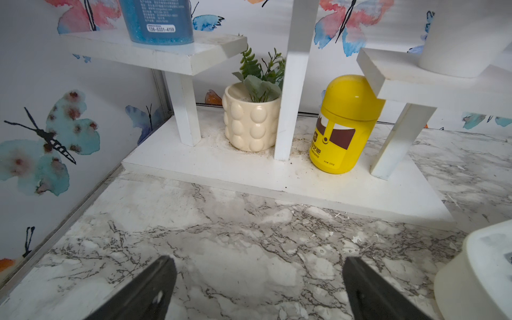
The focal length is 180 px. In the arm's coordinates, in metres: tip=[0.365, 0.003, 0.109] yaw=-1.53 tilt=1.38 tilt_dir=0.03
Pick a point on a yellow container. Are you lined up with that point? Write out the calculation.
Yellow container: pixel (351, 110)
Where the gripper would land, going straight down: below the picture
Offset right in the picture ≈ 0.110 m
Offset up in the picture ≈ 0.160 m
Picture right, in the arm's axes = (cos(yaw), sin(yaw)) = (cos(-1.53), sin(-1.53)) = (0.041, -0.999)
Picture up, in the arm's axes = (-sin(yaw), cos(yaw)) = (0.999, 0.041)
Move = offset right * picture right + offset up * picture up = 0.110 * (0.041, -0.999) + 0.160 * (0.999, 0.041) = (0.164, -0.103) m
Goal = tip + move = (0.365, 0.003) + (0.164, -0.103) = (0.529, -0.100) m
Distance to move = sqrt(0.164^2 + (-0.103)^2) = 0.194 m
Lined up (within 0.02 m)? 0.194 >= 0.02, so no
